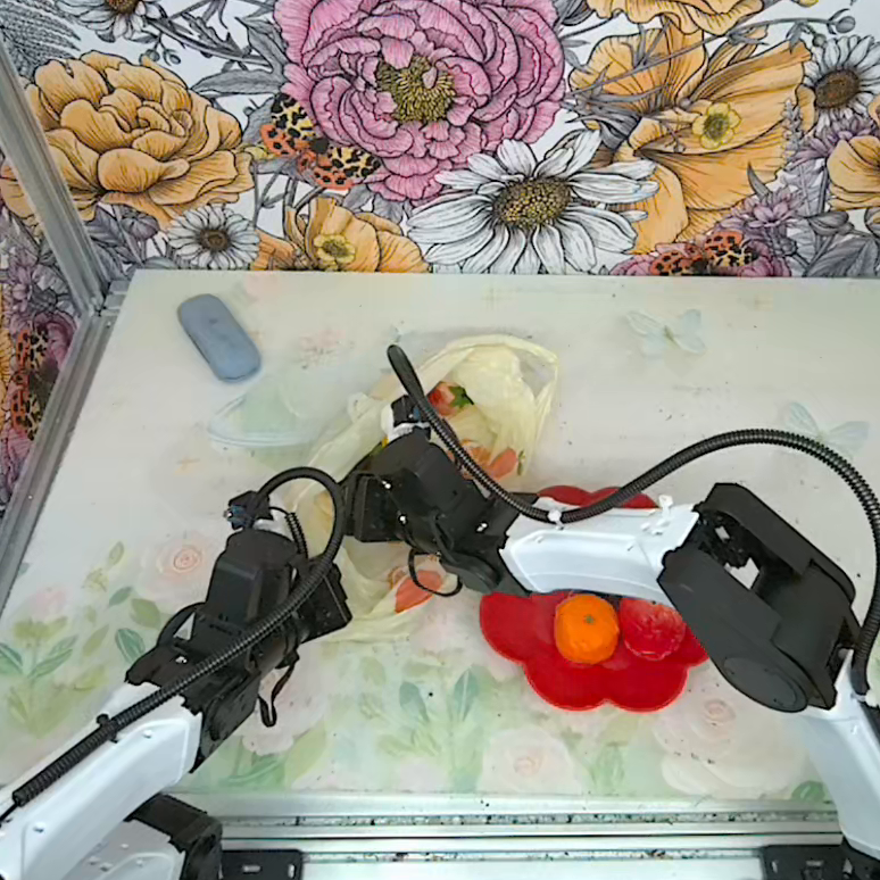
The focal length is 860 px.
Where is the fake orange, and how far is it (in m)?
(587, 629), 0.866 m
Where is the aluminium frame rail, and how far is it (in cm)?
(374, 866), 78.9 cm
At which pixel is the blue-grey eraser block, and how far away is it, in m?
(207, 321), 1.156 m
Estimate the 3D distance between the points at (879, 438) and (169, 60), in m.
0.973
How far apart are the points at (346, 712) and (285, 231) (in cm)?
64.9
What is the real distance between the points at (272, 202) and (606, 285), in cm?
48.5
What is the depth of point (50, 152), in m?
1.101
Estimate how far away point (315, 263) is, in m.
1.262
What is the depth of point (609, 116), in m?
1.073
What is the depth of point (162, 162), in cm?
112.3
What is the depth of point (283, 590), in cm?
69.2
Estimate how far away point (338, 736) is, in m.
0.846
